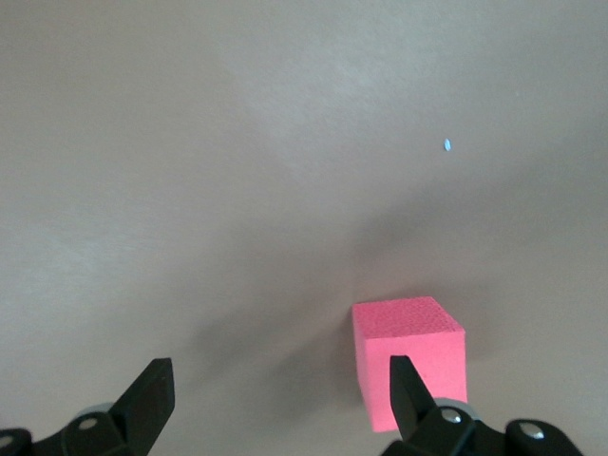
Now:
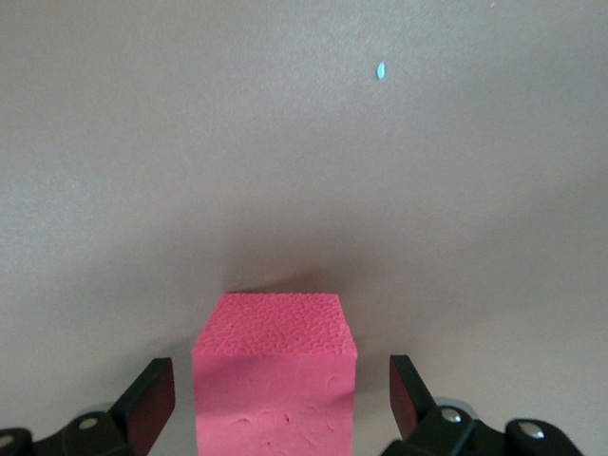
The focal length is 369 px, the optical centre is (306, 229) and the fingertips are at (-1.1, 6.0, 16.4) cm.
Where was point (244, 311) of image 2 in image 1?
[376, 313]
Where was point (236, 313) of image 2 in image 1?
[372, 315]
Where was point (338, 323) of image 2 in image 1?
[443, 314]
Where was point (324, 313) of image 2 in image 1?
[430, 309]
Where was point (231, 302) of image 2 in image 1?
[363, 309]
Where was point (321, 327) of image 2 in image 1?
[433, 317]
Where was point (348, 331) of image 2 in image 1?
[451, 318]
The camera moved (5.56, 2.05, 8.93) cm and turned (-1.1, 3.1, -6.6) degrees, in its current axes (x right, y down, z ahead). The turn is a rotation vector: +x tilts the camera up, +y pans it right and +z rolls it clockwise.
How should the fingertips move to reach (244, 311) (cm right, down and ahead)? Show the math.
Same point in image 1: (376, 313)
Lens distortion: small
With the camera's turn undone = (376, 313) rotated by (1.1, -3.1, 6.6) degrees = (346, 311)
Disparity in x = 346 - 244 = 102 px
Pixels from centre = 346 - 306 = 40 px
Depth = (focal length * move right - pixels from centre * move ahead) / disparity = (369 * 5.56 - 40 * 8.93) / 102 = (2051.64 - 357.2) / 102 = 1694.44 / 102 = 16.6 cm
Right of the camera = (x - centre x) * depth / focal length = (244 - 306) * 16.6 / 369 = -2.8 cm
Down from the camera = (y - centre y) * depth / focal length = (311 - 229) * 16.6 / 369 = 3.7 cm
Offset = (right, down, depth) - fingertips = (-2.8, 3.7, 16.6) - (-1.1, 6.0, 16.4) = (-1.7, -2.3, 0.2) cm
Between the fingers? no
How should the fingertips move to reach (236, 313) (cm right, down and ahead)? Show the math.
Same point in image 1: (372, 315)
Lens distortion: small
With the camera's turn undone = (372, 315) rotated by (1.1, -3.1, 6.6) degrees = (342, 313)
Disparity in x = 342 - 236 = 106 px
Pixels from centre = 342 - 306 = 36 px
Depth = (focal length * move right - pixels from centre * move ahead) / disparity = (369 * 5.56 - 36 * 8.93) / 106 = (2051.64 - 321.48) / 106 = 1730.16 / 106 = 16.3 cm
Right of the camera = (x - centre x) * depth / focal length = (236 - 306) * 16.3 / 369 = -3.1 cm
Down from the camera = (y - centre y) * depth / focal length = (313 - 229) * 16.3 / 369 = 3.7 cm
Offset = (right, down, depth) - fingertips = (-3.1, 3.7, 16.3) - (-1.1, 6.0, 16.4) = (-2.0, -2.3, -0.1) cm
Between the fingers? no
